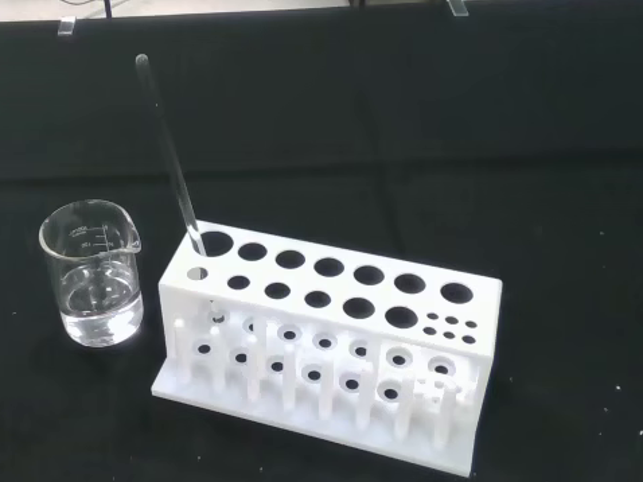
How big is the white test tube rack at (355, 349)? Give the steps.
True size ~ 22.7 cm
Edges: (163, 313), (488, 379)
Apparent size = sqrt((488 - 163)**2 + (379 - 313)**2) = 332 px
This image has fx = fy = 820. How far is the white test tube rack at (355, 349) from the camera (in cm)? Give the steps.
Distance from the camera = focal length * true size / apparent size = 820 * 22.7 / 332 = 56.1 cm
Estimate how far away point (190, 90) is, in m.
0.923
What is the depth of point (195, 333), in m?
0.607
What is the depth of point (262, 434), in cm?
58.1
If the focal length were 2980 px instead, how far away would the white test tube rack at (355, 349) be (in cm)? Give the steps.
Distance from the camera = focal length * true size / apparent size = 2980 * 22.7 / 332 = 203.8 cm
